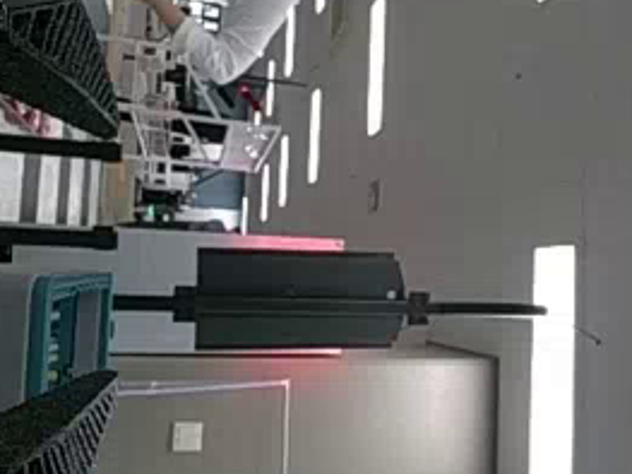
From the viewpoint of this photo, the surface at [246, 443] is 2296 millimeters away.
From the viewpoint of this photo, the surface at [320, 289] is 1697 millimeters away.
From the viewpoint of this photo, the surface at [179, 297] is 1571 millimeters away.
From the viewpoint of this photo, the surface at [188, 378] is 2288 millimeters away.
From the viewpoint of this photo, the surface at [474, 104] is 3046 millimeters away.
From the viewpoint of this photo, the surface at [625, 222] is 1929 millimeters away.
